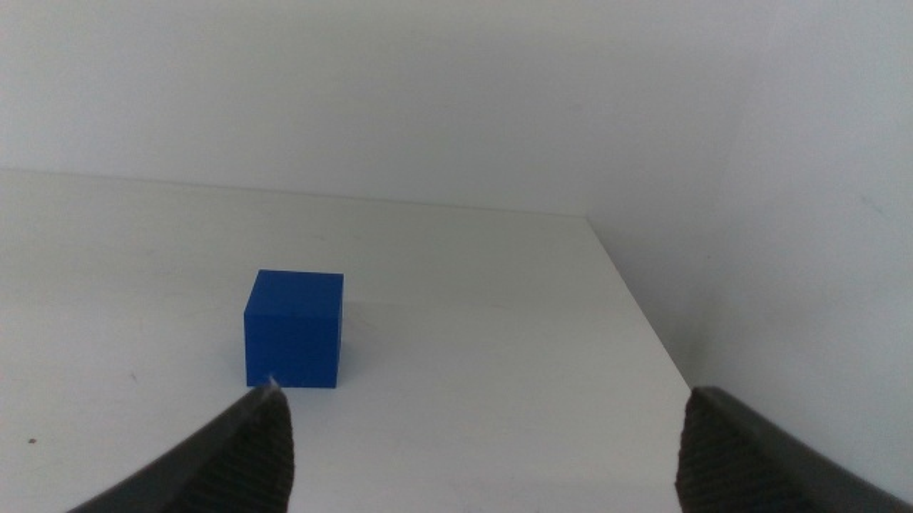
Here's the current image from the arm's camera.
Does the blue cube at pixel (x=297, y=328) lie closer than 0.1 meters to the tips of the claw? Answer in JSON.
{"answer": false}
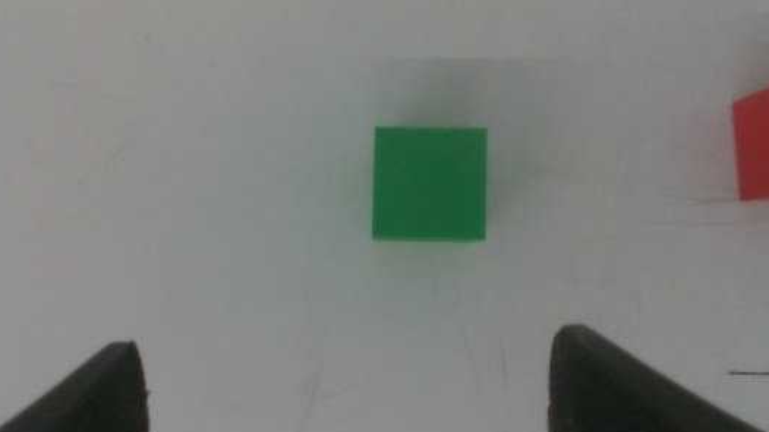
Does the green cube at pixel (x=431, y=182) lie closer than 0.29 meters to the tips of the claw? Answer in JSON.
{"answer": true}
